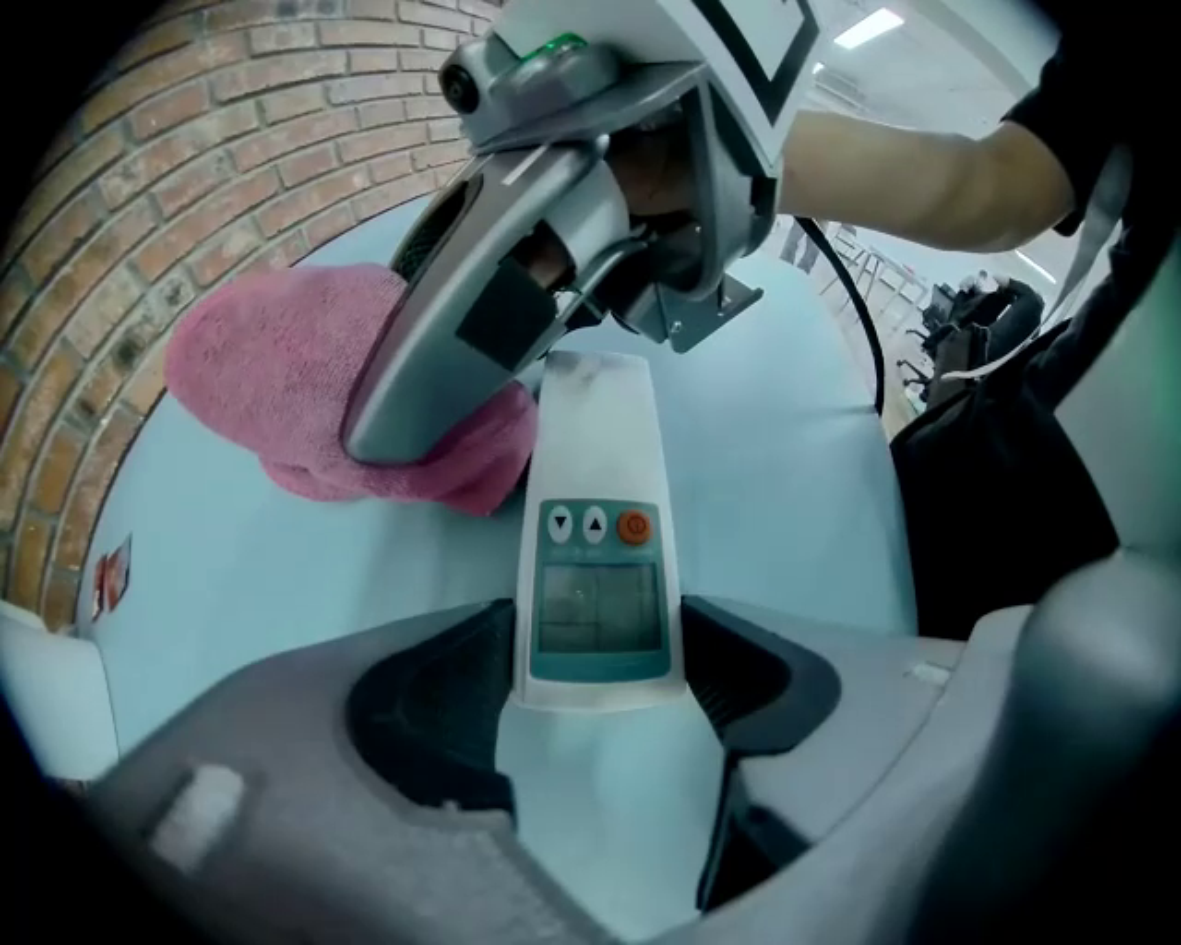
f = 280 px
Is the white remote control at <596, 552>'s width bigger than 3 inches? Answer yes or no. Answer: No
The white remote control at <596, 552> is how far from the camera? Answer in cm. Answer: Estimated at 9.0 centimeters.
